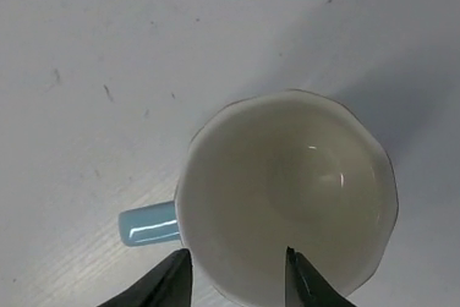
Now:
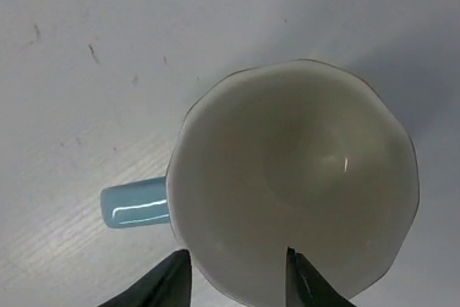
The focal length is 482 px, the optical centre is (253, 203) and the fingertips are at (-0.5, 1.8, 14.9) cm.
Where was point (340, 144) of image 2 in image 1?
[335, 163]
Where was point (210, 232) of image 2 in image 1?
[217, 244]
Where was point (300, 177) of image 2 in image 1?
[299, 195]
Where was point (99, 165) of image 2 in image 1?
[116, 194]
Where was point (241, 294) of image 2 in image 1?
[246, 299]
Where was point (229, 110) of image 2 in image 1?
[229, 136]
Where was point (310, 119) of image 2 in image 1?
[304, 142]
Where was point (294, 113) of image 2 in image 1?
[289, 137]
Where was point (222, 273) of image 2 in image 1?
[228, 280]
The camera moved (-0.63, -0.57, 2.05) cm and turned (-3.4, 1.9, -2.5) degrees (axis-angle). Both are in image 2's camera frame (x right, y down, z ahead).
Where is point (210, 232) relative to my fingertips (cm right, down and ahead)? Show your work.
Match in image 1: (217, 244)
Lens distortion: small
Without the rotation = (217, 244) rotated by (3.4, -1.9, 2.5) degrees = (200, 213)
Disparity in y = 213 - 232 = -19 px
Pixels from centre = 213 - 203 = 10 px
Depth = (focal length * move down - pixels from centre * move ahead) / disparity = (482 * (-0.57) - 10 * 2.05) / (-19) = (-274.74 - 20.5) / (-19) = -295.24 / (-19) = 15.5 cm
Right of the camera = (x - centre x) * depth / focal length = (210 - 253) * 15.5 / 482 = -1.4 cm
Down from the camera = (y - centre y) * depth / focal length = (232 - 203) * 15.5 / 482 = 0.9 cm
From the fingertips = (right, down, depth) - fingertips = (-1.4, 0.9, 15.5) - (-0.5, 1.8, 14.9) = (-0.9, -0.9, 0.6) cm
Between the fingers? maybe
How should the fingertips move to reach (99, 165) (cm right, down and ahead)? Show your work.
Match in image 1: (116, 194)
Lens distortion: small
Without the rotation = (116, 194) rotated by (3.4, -1.9, 2.5) degrees = (99, 159)
Disparity in y = 159 - 165 = -6 px, too small to triangulate
Depth ~ 28.3 cm
Right of the camera = (x - centre x) * depth / focal length = (99 - 253) * 28.3 / 482 = -9.0 cm
Down from the camera = (y - centre y) * depth / focal length = (165 - 203) * 28.3 / 482 = -2.2 cm
From the fingertips = (right, down, depth) - fingertips = (-9.0, -2.2, 28.3) - (-0.5, 1.8, 14.9) = (-8.5, -4.0, 13.4) cm
Between the fingers? no
